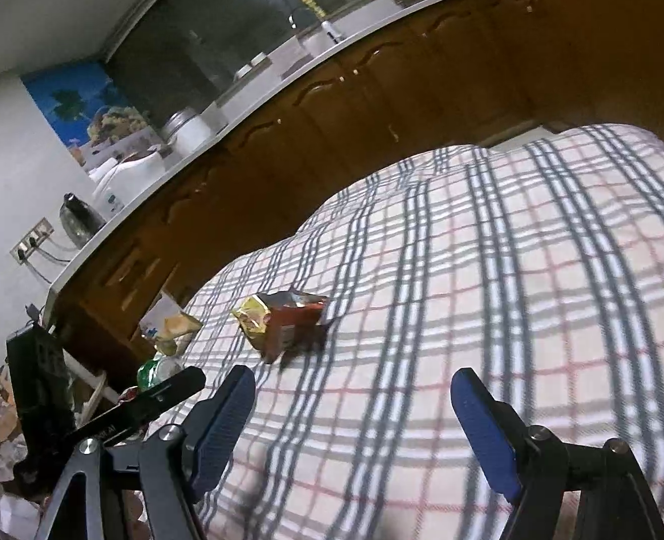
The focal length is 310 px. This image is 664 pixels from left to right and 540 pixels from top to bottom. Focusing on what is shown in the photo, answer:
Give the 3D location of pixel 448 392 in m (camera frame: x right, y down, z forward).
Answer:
(0.071, 0.074, 0.170)

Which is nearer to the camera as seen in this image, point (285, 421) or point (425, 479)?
point (425, 479)

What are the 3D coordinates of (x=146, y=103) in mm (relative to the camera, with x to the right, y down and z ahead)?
(-1483, -1333, 1893)

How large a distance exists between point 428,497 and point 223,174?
146.0 cm

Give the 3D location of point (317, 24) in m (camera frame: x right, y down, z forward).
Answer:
(-0.103, -1.403, 1.375)

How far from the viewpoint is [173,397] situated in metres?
0.180

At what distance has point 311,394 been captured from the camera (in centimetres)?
24.0

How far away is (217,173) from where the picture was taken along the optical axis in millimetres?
1316

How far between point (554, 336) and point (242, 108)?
2097mm

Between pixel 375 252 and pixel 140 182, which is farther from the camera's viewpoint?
pixel 140 182

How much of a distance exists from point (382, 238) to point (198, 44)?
2.269 m

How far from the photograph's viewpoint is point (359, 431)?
0.616 feet

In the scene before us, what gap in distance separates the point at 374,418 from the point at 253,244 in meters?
1.230

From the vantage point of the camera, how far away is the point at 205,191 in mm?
1208

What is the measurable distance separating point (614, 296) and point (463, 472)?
0.450ft

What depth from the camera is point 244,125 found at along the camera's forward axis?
1.355 meters

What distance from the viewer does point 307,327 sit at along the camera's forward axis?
0.291m

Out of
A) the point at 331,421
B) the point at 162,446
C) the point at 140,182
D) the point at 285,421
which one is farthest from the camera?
the point at 140,182

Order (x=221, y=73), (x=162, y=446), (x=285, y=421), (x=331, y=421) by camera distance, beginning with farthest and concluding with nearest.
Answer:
(x=221, y=73) → (x=285, y=421) → (x=331, y=421) → (x=162, y=446)

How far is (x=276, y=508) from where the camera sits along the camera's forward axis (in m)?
0.172

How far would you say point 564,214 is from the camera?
0.648 ft

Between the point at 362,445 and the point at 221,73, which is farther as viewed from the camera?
the point at 221,73

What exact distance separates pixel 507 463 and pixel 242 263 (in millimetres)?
543
